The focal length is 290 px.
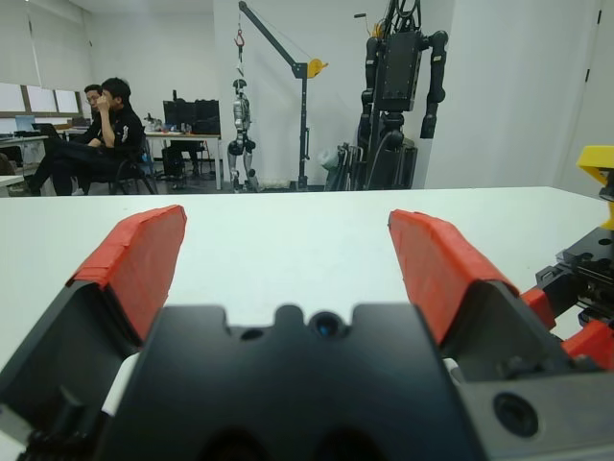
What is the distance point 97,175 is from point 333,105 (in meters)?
2.46

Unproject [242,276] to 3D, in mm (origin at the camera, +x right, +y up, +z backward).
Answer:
(-52, -39, -323)

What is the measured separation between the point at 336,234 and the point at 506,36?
294.7 cm

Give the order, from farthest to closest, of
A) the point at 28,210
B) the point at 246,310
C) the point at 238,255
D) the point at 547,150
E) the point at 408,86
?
the point at 547,150 > the point at 408,86 > the point at 28,210 > the point at 238,255 > the point at 246,310

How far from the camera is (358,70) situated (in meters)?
3.12

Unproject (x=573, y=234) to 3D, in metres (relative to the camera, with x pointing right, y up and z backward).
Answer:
(0.471, 0.011, -0.468)

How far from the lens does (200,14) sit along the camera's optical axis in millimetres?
3507

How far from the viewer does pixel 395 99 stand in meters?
1.83

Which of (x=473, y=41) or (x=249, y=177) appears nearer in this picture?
(x=473, y=41)

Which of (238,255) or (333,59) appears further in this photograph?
(333,59)

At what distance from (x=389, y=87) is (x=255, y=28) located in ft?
6.40

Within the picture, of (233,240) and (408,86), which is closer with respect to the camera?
(233,240)

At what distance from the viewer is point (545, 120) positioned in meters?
2.49

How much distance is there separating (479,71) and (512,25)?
41.4 cm

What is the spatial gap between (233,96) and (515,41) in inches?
102.11

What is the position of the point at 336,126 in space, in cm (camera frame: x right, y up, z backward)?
(54.9, 132.6, -332.5)

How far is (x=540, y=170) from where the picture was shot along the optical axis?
264.2 centimetres

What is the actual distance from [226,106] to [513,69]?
270.2 cm

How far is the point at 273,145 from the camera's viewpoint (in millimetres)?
3387

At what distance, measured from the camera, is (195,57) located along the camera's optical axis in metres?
3.68

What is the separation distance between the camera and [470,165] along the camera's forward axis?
2603mm

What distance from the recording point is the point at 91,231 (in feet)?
1.46

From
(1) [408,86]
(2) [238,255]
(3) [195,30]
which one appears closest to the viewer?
(2) [238,255]
